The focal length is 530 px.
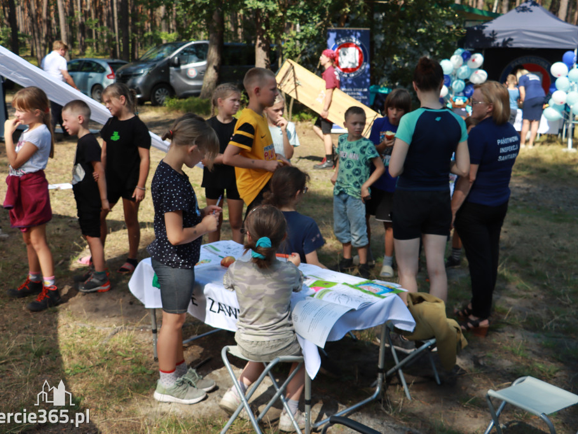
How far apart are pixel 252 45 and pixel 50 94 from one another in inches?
488

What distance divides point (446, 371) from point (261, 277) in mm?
1728

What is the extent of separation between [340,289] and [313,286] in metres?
0.16

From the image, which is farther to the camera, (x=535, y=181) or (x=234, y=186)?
(x=535, y=181)

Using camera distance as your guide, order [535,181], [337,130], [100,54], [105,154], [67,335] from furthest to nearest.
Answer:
[100,54] > [337,130] > [535,181] > [105,154] > [67,335]

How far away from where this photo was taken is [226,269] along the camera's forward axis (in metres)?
3.44

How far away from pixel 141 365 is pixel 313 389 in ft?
3.90

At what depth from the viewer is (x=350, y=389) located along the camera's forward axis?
340 cm

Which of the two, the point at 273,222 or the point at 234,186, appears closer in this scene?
the point at 273,222

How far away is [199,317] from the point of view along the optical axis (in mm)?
3274

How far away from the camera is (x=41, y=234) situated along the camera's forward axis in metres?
4.21

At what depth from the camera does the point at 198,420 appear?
2.99m

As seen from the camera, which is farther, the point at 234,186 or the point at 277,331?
the point at 234,186

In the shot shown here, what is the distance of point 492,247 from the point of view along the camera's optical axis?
420cm

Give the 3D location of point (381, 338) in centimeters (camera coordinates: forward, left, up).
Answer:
(307, -53, -70)

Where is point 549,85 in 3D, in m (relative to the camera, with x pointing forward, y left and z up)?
(14.40, -7.00, 3.53)

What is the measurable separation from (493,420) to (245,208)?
5.48m

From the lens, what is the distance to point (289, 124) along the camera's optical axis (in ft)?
21.1

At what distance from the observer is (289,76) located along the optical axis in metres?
10.3

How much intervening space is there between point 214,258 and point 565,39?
13.0 m

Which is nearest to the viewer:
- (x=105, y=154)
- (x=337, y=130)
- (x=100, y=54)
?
(x=105, y=154)

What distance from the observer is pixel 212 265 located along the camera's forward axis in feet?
11.5

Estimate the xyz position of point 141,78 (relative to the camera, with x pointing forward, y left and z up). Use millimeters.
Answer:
(15398, 4321, 4049)
